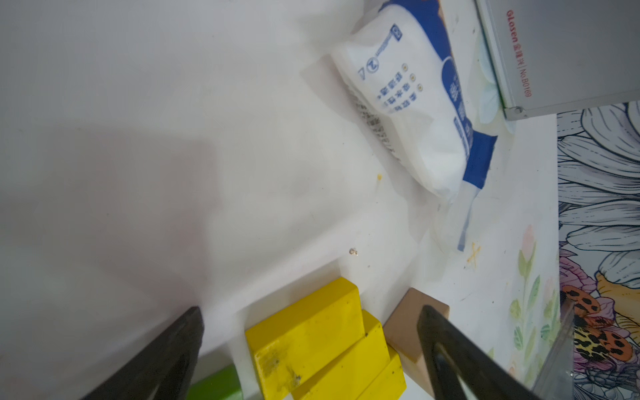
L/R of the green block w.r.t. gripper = Left
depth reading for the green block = 9.6 cm
